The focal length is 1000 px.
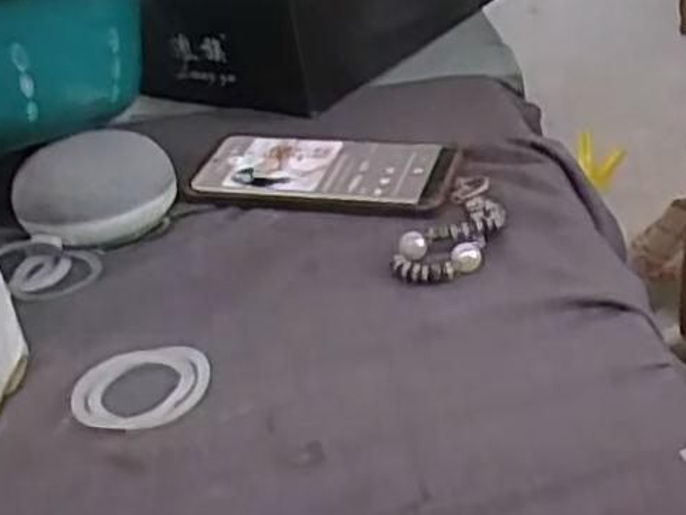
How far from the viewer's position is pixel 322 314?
0.517 meters

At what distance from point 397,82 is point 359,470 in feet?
1.422

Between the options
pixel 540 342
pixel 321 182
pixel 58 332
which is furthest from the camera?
pixel 321 182

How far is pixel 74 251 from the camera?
1.991 feet

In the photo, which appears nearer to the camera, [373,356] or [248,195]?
[373,356]

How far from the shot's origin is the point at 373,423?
1.441 feet

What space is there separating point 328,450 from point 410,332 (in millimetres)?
90

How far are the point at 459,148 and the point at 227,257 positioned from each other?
175 millimetres

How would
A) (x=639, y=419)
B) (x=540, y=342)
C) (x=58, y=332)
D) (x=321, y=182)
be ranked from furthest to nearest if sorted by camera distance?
(x=321, y=182) > (x=58, y=332) > (x=540, y=342) > (x=639, y=419)

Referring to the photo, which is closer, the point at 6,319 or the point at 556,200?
the point at 6,319

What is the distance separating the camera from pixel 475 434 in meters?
0.427

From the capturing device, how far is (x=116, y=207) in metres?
0.603

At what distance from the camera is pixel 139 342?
515 millimetres

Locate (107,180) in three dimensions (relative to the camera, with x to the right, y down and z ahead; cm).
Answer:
(-14.0, -4.5, 60.2)

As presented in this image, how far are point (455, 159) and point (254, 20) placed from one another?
23.6 cm

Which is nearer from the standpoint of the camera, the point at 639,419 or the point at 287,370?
the point at 639,419

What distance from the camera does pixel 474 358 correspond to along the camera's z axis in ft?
1.550

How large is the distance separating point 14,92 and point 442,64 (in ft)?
1.133

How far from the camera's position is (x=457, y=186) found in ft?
2.021

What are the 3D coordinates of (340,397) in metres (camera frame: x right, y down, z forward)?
(-0.001, 0.065, 0.459)

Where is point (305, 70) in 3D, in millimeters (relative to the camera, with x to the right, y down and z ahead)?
(-31, -154, 832)

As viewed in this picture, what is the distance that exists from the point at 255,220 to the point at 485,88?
24.8 centimetres

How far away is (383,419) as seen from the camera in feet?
1.449
